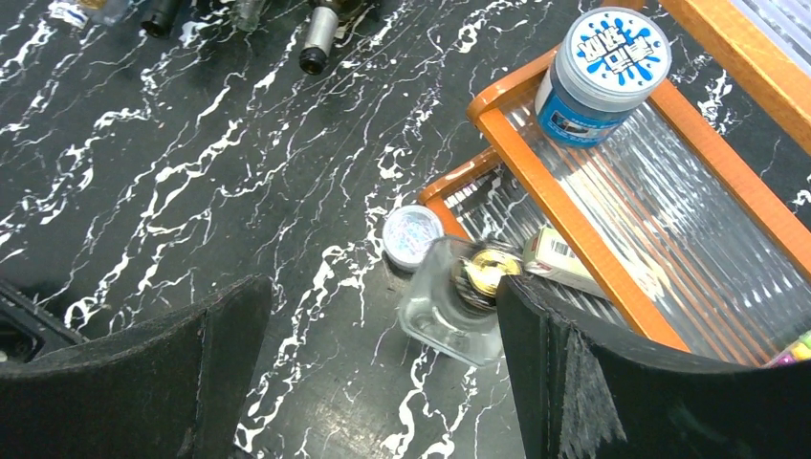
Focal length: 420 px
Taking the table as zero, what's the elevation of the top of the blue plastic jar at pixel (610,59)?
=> 8.8 inches
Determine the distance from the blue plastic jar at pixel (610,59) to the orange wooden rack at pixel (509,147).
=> 3.3 inches
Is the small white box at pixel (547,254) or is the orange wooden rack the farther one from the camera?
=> the small white box
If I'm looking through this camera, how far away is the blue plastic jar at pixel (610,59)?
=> 9.7 inches
